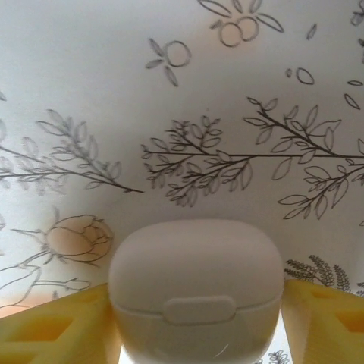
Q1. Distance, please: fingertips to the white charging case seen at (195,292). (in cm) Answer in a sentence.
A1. The Euclidean distance from the gripper fingertips to the white charging case seen at (195,292) is 2.4 cm.

